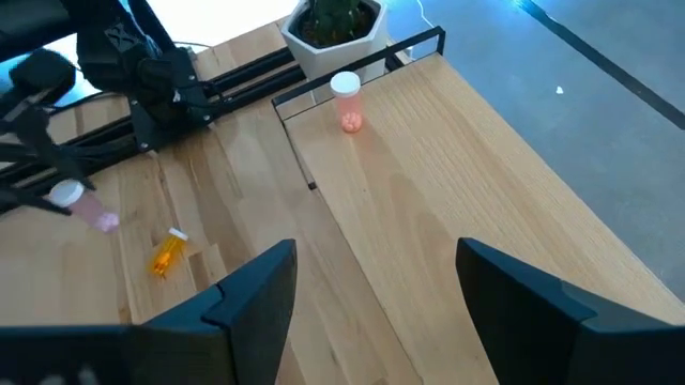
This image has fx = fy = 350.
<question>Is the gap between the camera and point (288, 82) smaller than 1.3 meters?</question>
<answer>yes</answer>
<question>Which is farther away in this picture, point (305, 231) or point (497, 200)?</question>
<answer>point (305, 231)</answer>
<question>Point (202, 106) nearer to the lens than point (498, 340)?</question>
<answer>no</answer>
